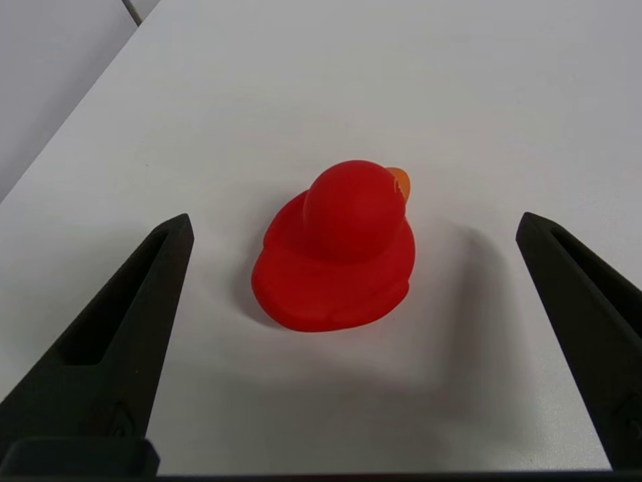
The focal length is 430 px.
- Checking: how far is the duck located at (339,251) from my camera right now?
- 114 mm
- How far from the spot at pixel (365,199) is the duck located at (339,251)?
- 16 mm
- The spot at pixel (468,443) is how far from the camera?
- 118 mm
- What distance is the spot at pixel (609,177) from the camera at?
- 142 mm
- How far back from the lens is the spot at pixel (365,199)?
- 108 mm
- Any idea how far the spot at pixel (584,378) is from the spot at pixel (561,306)?
- 16 mm
